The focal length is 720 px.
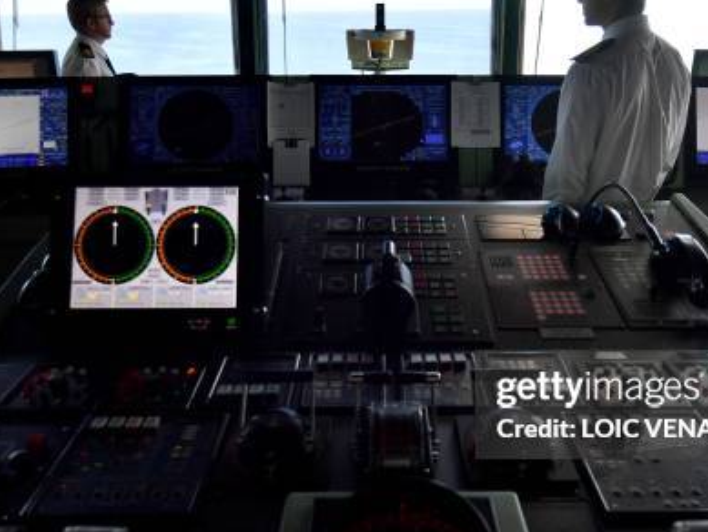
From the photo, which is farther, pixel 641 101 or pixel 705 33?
pixel 705 33

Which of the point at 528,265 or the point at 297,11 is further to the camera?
the point at 297,11

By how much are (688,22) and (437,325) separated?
193 inches

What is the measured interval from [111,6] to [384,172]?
10.6ft

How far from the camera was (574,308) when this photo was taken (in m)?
1.27

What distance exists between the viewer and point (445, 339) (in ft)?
3.94

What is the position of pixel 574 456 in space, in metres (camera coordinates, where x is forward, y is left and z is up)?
(0.89, -0.28, -0.24)

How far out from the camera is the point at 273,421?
86 centimetres

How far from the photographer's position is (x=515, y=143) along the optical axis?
2.70 metres

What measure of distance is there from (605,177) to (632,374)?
1.40m

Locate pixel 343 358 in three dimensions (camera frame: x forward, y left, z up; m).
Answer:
(1.14, 0.02, -0.15)

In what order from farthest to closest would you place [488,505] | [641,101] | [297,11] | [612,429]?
[297,11]
[641,101]
[612,429]
[488,505]

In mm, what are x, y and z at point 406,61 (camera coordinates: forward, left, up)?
(3287, -243, 935)

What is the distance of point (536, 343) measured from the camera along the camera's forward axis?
119 cm

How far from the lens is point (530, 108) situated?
2.71 m

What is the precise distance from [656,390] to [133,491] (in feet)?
2.35

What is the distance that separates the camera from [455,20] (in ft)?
18.1

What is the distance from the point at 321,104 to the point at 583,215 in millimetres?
1404

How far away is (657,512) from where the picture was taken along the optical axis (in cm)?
78

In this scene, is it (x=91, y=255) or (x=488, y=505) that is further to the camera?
(x=91, y=255)

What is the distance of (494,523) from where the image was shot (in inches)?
28.4

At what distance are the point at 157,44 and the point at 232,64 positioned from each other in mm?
2141

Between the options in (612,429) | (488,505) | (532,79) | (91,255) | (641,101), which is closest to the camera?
(488,505)
